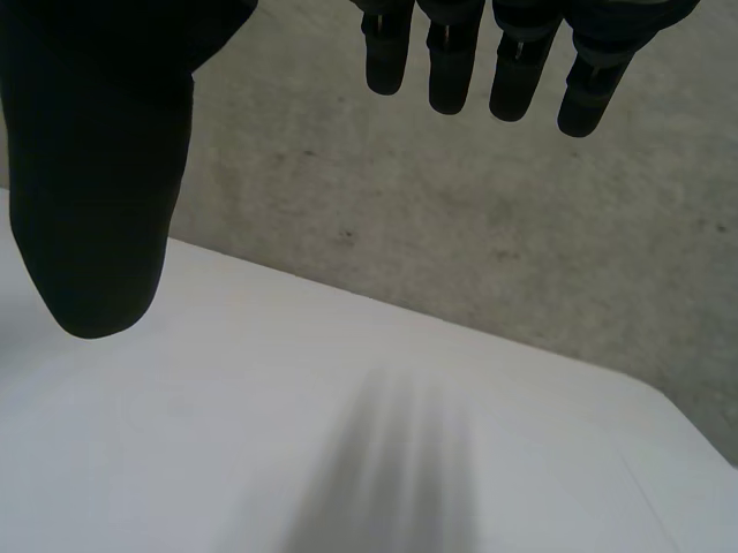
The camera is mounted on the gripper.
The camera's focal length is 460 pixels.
What depth does the camera see pixel column 486, row 57 at, in cm? Reply in plain English.

That's 53.0 centimetres.

Need the closer of pixel column 655, row 206 and pixel column 114, row 453 to the camera. Reply in plain English.

Pixel column 114, row 453, by the look of it.

Pixel column 164, row 286 is how far from the camera, in cm? Reply in plain English.

Estimated at 48.5 centimetres.

Where along the depth axis is pixel column 632, row 369, counting from the camera, in cm? Reply in plain English.

59.3 centimetres from the camera.

What's the camera's distance to pixel column 639, row 221, in cm? Reply in plain English.

I'd say 54.9 centimetres.

Work out how far pixel column 686, row 531 is from the camera's viewpoint. Use cm. Reply in plain English.

Estimated at 30.9 centimetres.

